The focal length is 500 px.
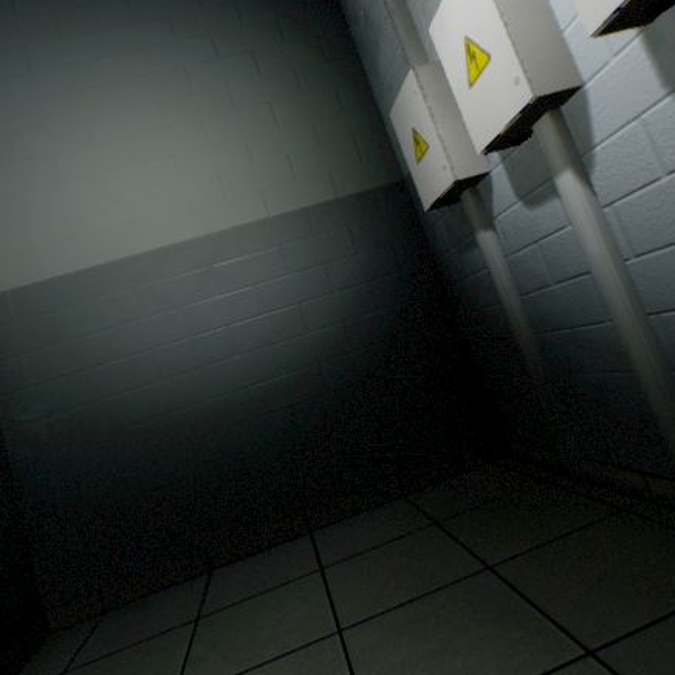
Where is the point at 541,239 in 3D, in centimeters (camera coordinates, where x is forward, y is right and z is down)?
(179, 73, -37)

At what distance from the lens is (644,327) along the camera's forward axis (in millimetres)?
1450

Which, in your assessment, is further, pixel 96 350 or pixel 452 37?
pixel 96 350

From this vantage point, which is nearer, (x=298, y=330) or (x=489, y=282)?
(x=489, y=282)

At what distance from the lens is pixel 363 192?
275 cm

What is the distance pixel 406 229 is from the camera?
109 inches

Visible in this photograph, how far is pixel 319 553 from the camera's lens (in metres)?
2.23

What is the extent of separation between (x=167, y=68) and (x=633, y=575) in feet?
9.92

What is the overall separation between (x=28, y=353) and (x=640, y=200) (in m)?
2.63

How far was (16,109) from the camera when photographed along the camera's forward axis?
2.51 meters

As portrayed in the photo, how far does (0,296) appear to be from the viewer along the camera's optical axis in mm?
2432

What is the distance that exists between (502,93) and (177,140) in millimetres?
1852

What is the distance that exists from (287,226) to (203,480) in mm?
1377

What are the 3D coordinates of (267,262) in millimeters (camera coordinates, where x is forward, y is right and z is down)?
(2636, -384, -419)

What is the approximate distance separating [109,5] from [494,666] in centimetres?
343

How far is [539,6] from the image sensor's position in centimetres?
135

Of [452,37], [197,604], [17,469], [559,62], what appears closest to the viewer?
[559,62]

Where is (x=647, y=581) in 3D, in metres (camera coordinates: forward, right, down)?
(1.33, 0.77, 0.60)

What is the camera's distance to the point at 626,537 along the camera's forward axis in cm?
156

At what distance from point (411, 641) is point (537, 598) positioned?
0.36 meters

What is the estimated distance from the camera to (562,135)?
1.47 metres

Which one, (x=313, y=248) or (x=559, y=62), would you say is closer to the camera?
(x=559, y=62)

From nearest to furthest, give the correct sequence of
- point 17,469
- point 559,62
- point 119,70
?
1. point 559,62
2. point 17,469
3. point 119,70
